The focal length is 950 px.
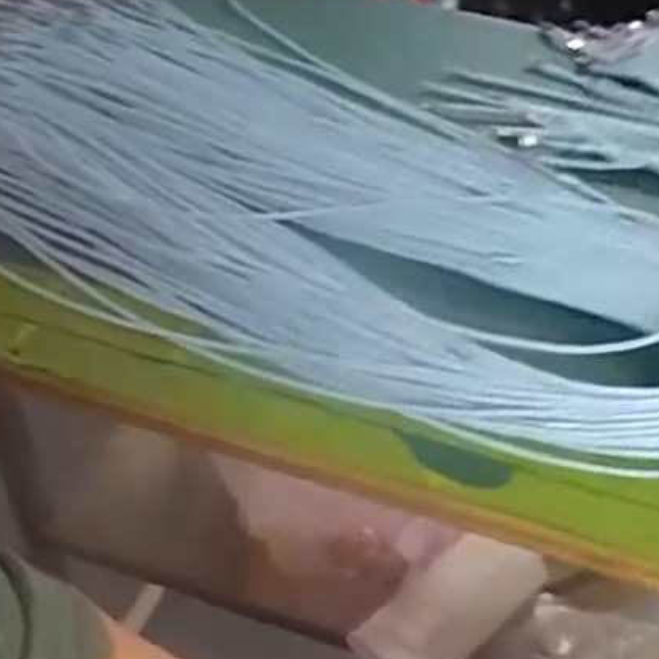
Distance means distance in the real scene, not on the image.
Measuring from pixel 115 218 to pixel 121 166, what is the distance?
0.262 ft

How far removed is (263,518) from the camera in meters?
0.88

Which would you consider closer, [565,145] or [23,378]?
[23,378]

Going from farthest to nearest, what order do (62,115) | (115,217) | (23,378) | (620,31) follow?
(620,31), (62,115), (115,217), (23,378)

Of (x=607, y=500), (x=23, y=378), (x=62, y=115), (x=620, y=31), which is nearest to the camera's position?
(x=607, y=500)

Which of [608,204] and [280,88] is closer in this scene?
[608,204]

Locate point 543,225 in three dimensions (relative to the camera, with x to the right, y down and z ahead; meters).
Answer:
(0.153, -0.075, 0.672)

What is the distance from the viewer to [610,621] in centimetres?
84.3

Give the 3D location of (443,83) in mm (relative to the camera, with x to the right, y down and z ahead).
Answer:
(101, -218, 835)

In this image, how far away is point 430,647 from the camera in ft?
2.61

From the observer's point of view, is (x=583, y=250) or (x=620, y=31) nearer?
(x=583, y=250)

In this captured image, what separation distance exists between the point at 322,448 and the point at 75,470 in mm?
447

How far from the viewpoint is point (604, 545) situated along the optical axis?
50.6 cm

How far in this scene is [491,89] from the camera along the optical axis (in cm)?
82.0

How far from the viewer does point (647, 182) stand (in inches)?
28.97

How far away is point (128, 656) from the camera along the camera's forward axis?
0.41 meters

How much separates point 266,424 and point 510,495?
0.14 m

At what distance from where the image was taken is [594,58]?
87.4cm

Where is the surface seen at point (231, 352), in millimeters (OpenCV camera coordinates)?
(-59, 14, 585)

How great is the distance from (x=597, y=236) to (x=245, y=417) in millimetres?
283

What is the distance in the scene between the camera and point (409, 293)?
0.64 meters

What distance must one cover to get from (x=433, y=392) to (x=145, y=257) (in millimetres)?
212

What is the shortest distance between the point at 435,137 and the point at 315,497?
0.34m
